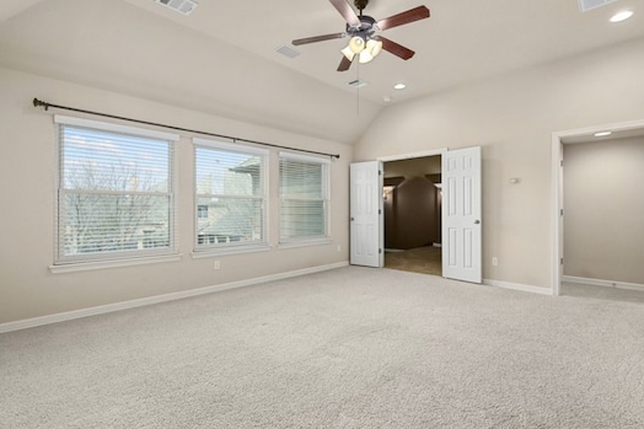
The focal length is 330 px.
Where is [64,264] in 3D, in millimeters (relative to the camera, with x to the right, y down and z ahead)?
(-2780, 542, 3564)

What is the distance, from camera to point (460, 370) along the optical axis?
2.36 m

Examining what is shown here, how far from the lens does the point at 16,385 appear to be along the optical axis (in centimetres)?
221

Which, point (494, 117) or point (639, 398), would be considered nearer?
point (639, 398)

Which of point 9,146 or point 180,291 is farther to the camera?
point 180,291

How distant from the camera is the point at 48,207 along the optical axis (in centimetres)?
349

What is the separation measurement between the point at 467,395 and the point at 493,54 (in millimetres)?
4128

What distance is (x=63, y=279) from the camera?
3.57 meters

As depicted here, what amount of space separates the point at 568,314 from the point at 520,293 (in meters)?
0.95

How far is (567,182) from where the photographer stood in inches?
213

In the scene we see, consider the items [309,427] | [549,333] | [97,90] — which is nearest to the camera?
[309,427]

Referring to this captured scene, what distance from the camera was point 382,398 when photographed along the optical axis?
2008mm

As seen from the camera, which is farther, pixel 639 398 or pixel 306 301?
pixel 306 301

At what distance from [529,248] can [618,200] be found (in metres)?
1.70

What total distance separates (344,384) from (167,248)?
127 inches

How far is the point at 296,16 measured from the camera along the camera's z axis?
3359 mm

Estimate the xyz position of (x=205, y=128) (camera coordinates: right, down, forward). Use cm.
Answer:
(-168, -125, 475)

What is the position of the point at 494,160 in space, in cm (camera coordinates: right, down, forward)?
(269, -85, 510)

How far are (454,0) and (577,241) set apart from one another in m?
4.44

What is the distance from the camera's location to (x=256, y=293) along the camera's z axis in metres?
4.66

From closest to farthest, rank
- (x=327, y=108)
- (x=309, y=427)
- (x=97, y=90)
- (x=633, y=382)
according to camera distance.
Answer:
(x=309, y=427), (x=633, y=382), (x=97, y=90), (x=327, y=108)

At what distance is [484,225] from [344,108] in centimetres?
312

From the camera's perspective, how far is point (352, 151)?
7.07 metres
